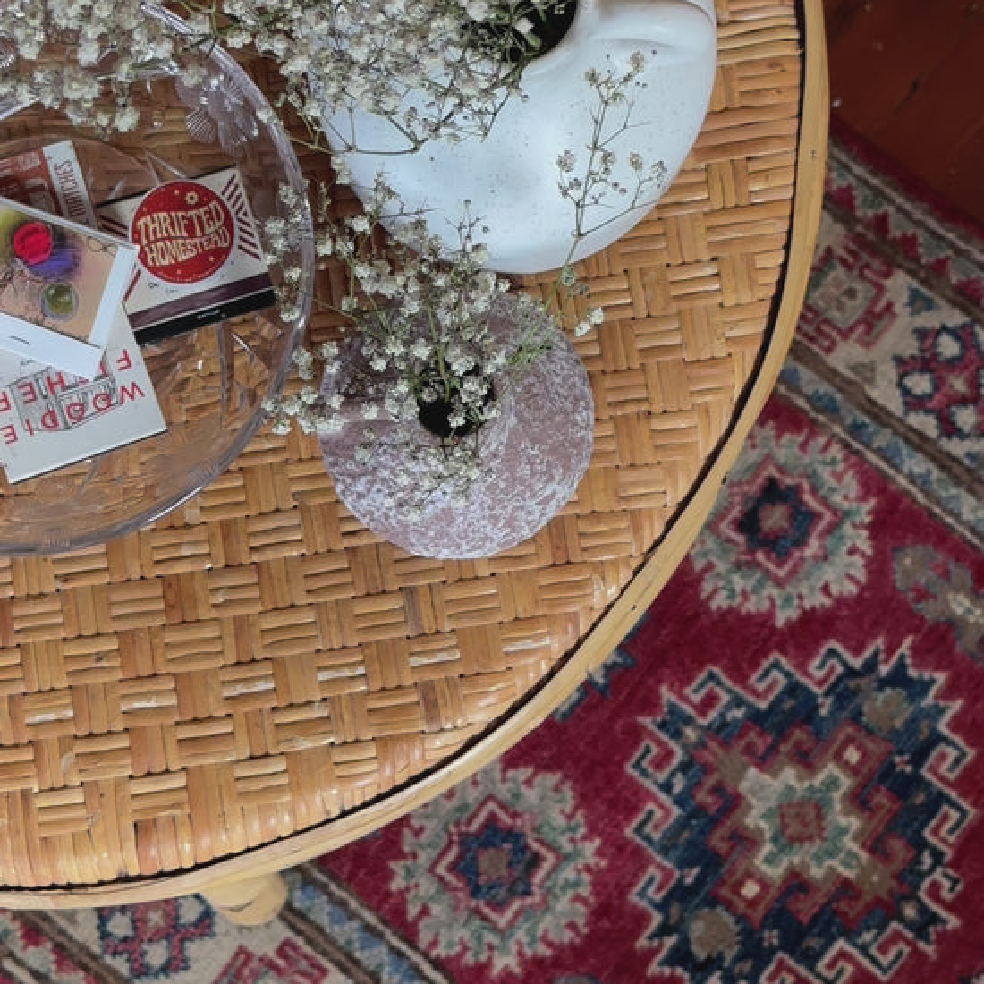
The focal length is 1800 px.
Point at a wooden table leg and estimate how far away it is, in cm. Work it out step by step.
Location: (249, 899)
Edge pixels: (208, 900), (285, 895)
Apparent span = √((285 - 208)² + (900 - 895)²) = 77 px
True span ≈ 3.4 cm
Distance from the camera = focal length · true span / apparent span = 1800 · 3.4 / 77 = 79.5 cm
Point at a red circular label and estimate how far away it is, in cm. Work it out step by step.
Location: (183, 231)
Edge pixels: (152, 190), (213, 272)
Apparent span = √((213 - 152)² + (272 - 190)²) = 102 px
True span ≈ 3.5 cm
Distance from the camera = focal length · true span / apparent span = 1800 · 3.5 / 102 = 61.8 cm
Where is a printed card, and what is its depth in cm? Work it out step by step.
Location: (192, 254)
Edge pixels: (186, 179), (195, 326)
Apparent span = √((195 - 186)² + (326 - 179)²) = 147 px
True span ≈ 5.0 cm
Distance from the camera = focal length · true span / apparent span = 1800 · 5.0 / 147 = 61.2 cm
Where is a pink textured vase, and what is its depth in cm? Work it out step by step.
Location: (507, 462)
Edge pixels: (339, 494), (593, 430)
Apparent span = √((593 - 339)² + (494 - 430)²) = 262 px
True span ≈ 8.5 cm
Distance from the camera = focal length · true span / apparent span = 1800 · 8.5 / 262 = 58.4 cm
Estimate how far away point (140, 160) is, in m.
0.637
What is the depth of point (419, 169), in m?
0.549
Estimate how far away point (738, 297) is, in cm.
64.5
